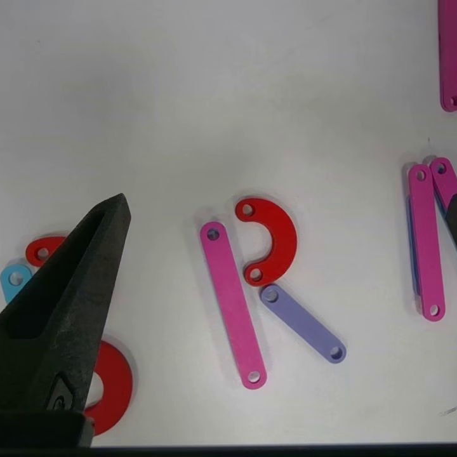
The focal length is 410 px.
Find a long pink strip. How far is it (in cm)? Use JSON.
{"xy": [419, 178], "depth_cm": 34.1}
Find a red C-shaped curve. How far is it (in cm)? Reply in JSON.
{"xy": [256, 210], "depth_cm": 31.8}
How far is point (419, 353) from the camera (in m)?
0.346
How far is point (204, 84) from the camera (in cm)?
31.7
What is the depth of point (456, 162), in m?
0.354
